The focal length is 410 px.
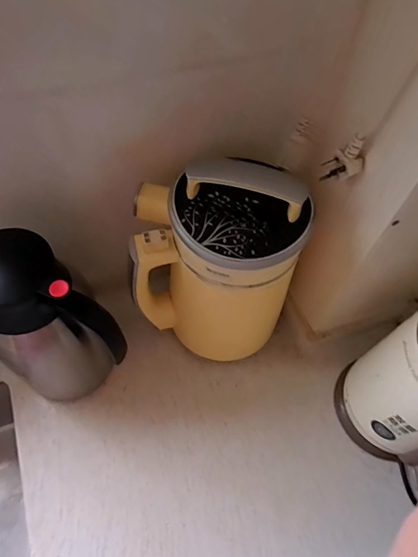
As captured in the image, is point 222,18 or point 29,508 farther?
point 222,18

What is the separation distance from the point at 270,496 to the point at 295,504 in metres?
0.036

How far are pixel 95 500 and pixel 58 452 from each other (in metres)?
0.084

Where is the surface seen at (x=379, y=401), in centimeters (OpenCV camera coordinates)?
(21.3, 15.4, 50.9)

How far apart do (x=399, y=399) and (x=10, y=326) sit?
434 mm

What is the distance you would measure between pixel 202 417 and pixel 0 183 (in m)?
0.444

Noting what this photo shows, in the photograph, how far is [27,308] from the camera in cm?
39.9

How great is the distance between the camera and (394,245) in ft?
1.823

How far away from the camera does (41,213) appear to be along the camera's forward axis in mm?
641

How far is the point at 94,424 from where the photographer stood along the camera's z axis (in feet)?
1.946

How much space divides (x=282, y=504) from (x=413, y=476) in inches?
7.22

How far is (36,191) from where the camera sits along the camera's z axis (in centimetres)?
61.3

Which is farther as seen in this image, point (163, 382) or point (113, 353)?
point (163, 382)

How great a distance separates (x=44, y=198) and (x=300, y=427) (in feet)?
1.720

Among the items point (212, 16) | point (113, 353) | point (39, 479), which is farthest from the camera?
point (212, 16)

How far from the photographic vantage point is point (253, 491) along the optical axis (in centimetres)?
56.5

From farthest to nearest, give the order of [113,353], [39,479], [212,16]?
[212,16]
[39,479]
[113,353]

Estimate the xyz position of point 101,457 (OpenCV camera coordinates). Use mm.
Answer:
(-150, 252, 572)

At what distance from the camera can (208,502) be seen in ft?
1.802

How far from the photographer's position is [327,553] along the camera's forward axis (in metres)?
0.534

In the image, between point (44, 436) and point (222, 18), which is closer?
point (44, 436)

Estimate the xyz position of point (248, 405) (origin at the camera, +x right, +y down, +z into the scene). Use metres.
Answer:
(0.061, 0.195, 0.623)

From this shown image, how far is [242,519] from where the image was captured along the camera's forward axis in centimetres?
54.6
